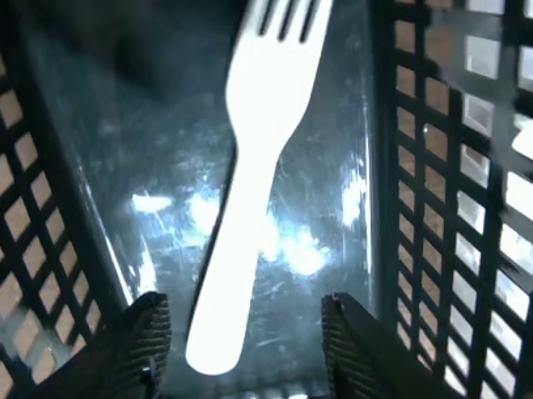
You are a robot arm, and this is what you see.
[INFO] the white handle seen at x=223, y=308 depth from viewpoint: 16.5 cm
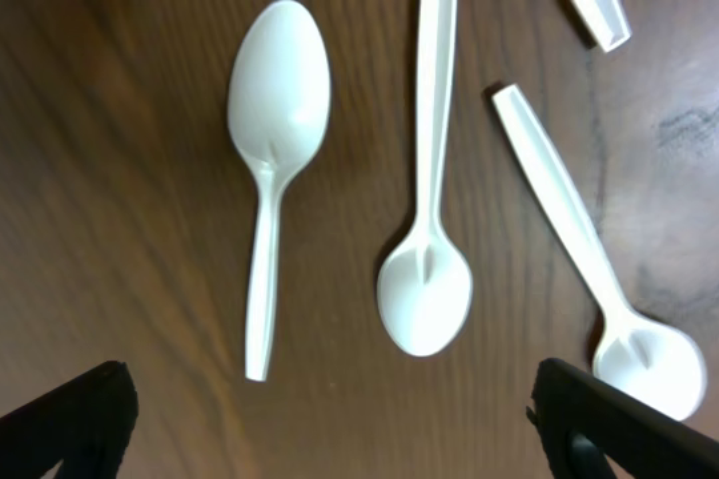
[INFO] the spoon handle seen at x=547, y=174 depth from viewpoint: 15.4 cm
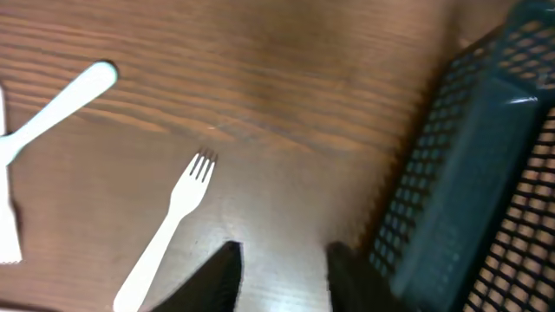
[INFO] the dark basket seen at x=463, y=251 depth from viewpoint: 26.8 cm
